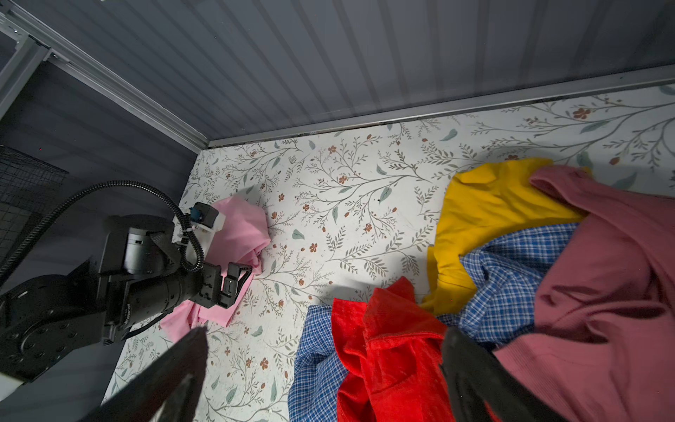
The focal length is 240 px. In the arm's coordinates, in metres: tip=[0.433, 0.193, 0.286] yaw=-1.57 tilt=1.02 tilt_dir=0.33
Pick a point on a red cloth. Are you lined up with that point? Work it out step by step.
Red cloth: at (387, 336)
Spot straight below the gripper: (400, 335)
Error right in the picture ~ -0.011 m
Error up in the picture ~ 0.000 m
Picture right, in the arm's axes = (cos(yaw), sin(yaw)) = (cos(-1.57), sin(-1.57)) = (0.001, -1.000)
Picture up, in the arm's axes = (-sin(yaw), cos(yaw)) = (1.000, 0.001)
Move = error right * picture right + error up * picture up = -0.011 * (0.001, -1.000) + 0.000 * (1.000, 0.001) = (0.000, 0.011) m
Target = tip + move = (0.433, 0.193) + (0.000, 0.011) = (0.433, 0.204) m
Distance to move = sqrt(0.000**2 + 0.011**2) = 0.011 m
Lined up (within 0.02 m)? 0.011 < 0.02, so yes
